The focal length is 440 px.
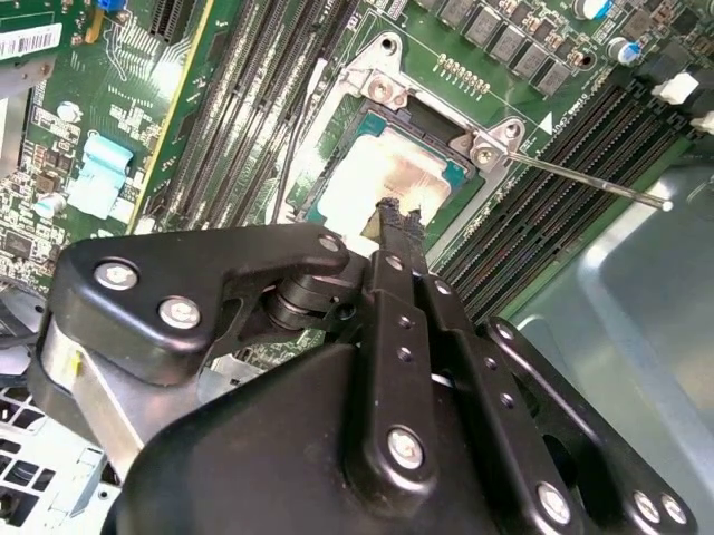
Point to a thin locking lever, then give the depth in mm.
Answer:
(581, 178), 128 mm

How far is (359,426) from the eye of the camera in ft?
0.212

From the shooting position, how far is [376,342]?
8.2 cm

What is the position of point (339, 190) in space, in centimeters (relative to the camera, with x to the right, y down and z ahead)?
(-0.6, -3.0, 17.5)

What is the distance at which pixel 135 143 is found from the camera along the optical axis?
6.92 inches

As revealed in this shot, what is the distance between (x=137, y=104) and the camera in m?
0.167

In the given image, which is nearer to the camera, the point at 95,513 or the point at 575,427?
the point at 575,427

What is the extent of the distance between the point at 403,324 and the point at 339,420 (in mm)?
30

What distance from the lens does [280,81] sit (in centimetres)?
15.8

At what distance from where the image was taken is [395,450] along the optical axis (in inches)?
2.39

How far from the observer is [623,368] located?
15.5 cm

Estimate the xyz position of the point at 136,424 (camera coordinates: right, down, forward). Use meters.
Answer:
(-0.031, 0.023, 0.062)

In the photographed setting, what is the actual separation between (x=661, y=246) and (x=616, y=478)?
116 mm

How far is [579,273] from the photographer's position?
0.635 feet

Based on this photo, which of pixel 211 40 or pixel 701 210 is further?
pixel 701 210

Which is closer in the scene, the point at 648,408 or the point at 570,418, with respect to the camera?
the point at 570,418

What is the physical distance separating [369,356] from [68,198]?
175mm

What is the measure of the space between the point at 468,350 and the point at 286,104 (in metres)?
0.114
